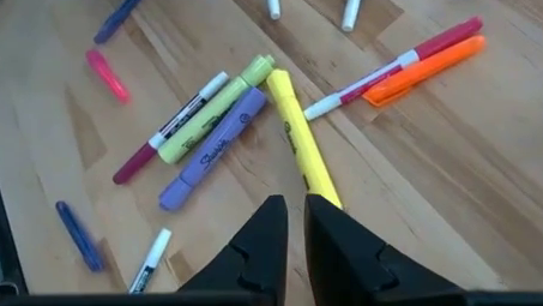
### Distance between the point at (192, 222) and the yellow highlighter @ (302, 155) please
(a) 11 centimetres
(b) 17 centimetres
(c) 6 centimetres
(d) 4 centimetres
(a) 11 centimetres

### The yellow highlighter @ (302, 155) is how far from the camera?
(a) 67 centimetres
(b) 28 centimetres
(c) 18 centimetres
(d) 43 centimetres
(b) 28 centimetres

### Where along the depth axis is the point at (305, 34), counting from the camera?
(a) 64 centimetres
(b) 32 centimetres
(b) 32 centimetres

